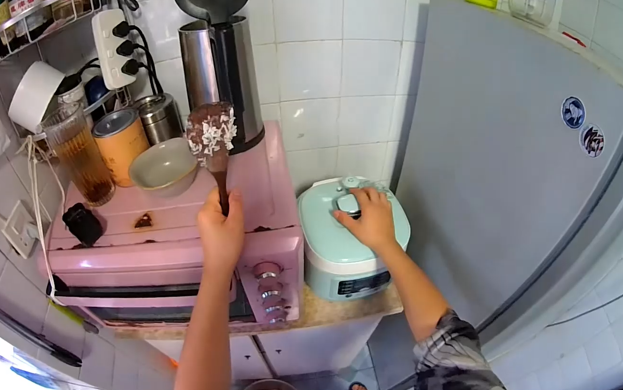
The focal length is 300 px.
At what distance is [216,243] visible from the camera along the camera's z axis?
36.1cm

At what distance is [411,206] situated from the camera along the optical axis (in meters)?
0.81

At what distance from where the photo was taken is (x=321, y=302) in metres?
0.70

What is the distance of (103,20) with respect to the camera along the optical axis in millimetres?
376

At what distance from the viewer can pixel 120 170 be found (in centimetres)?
46.7

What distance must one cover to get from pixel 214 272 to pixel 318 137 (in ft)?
1.67

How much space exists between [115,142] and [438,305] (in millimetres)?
608

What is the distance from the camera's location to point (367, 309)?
0.68 meters

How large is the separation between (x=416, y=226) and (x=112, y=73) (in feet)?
2.74

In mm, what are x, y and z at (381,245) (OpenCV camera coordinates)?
(128, 91, 518)

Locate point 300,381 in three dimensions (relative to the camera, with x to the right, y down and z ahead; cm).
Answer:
(-3.7, 87.5, 118.0)

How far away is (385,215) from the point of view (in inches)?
21.59

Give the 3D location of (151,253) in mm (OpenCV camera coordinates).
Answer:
(-248, 93, 402)

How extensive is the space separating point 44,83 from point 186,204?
1.276ft

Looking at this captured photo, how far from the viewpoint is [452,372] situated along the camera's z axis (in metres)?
0.28

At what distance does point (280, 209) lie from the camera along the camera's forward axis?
0.46 meters
